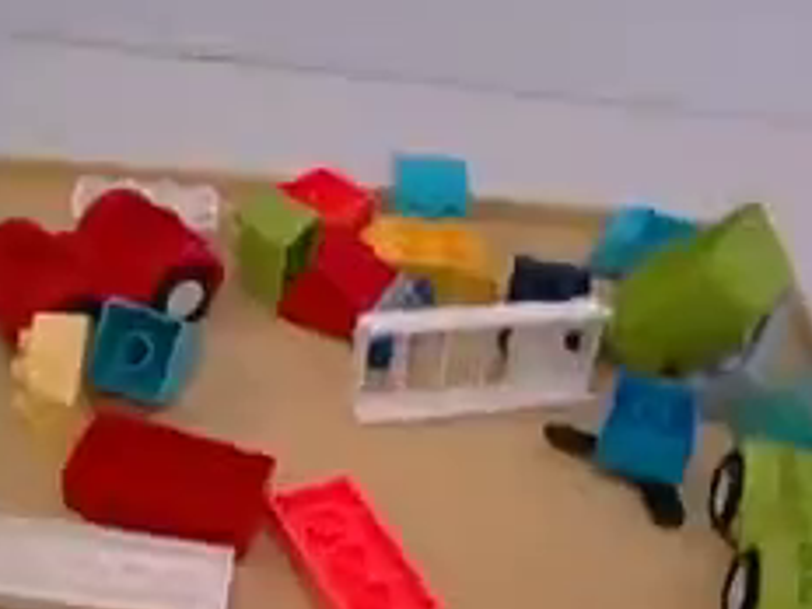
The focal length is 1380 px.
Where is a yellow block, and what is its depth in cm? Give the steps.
Pixel: (449, 253)
Edges: (386, 260), (491, 260)
Span in the image = 491 - 386 = 105 px
True span ~ 4.5 cm
Depth = focal length * true span / span in the image = 1380 * 4.5 / 105 = 59.1 cm
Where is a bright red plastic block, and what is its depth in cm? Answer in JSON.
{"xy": [355, 565], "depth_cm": 44.0}
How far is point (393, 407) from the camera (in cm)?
51.6
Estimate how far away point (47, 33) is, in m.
0.736
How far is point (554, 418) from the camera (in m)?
0.527
